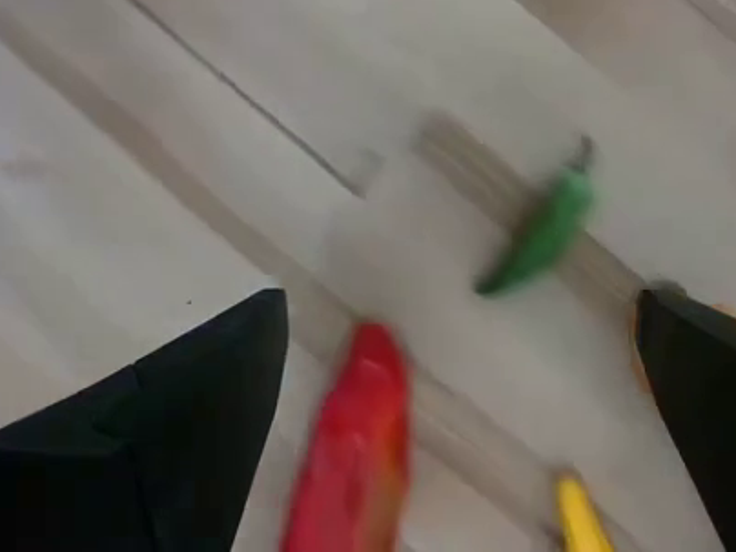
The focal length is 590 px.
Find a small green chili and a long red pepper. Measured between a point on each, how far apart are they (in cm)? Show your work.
Small green chili: pixel (543, 228), depth ≈ 19.7 cm
Long red pepper: pixel (352, 454), depth ≈ 19.0 cm
Difference in the image plane ≈ 9.6 cm
Depth difference = 19.7 − 19.0 = 0.7 cm
Distance = √(difference in the image plane² + depth difference²) = √(9.6² + 0.7²) = 9.6 cm
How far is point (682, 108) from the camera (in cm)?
20.0
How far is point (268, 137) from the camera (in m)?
0.21
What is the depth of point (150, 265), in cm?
21.9
